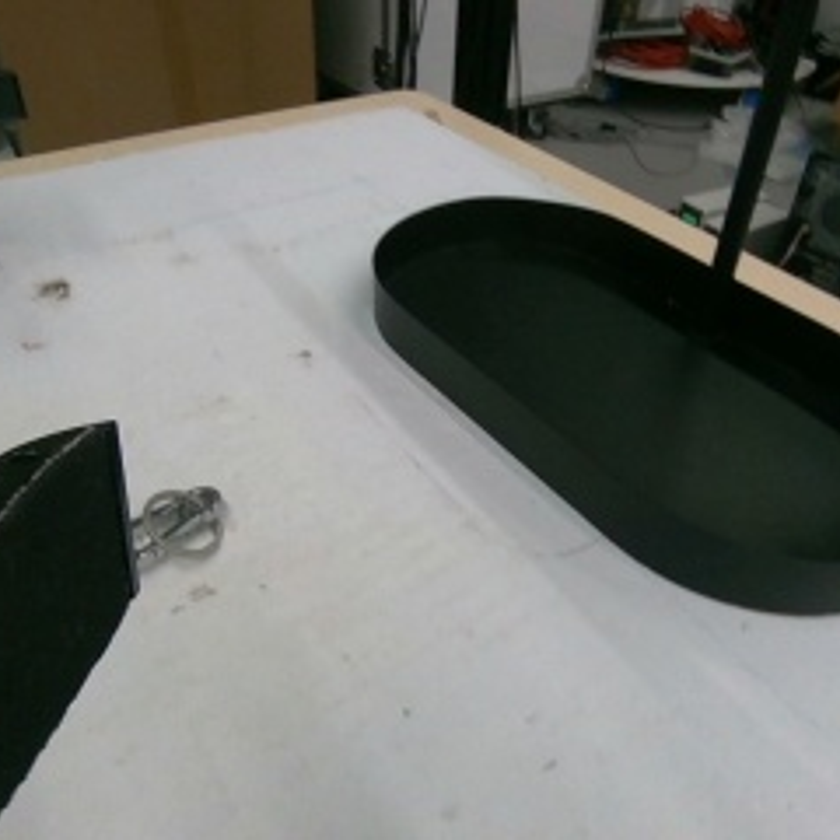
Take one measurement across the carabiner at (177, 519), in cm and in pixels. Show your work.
Actual size ≈ 2.4 cm
Endpoints: (172, 493), (184, 555)
Apparent size = √((184 - 172)² + (555 - 493)²) = 63 px
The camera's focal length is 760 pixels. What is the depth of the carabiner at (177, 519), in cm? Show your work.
Depth = focal length · actual size / apparent size = 760 · 2.4 / 63 = 29.0 cm
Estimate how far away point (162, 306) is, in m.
0.41
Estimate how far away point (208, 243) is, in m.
0.46
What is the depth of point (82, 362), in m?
0.37
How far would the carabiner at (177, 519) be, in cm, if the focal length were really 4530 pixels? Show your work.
Depth = focal length · actual size / apparent size = 4530 · 2.4 / 63 = 172.6 cm
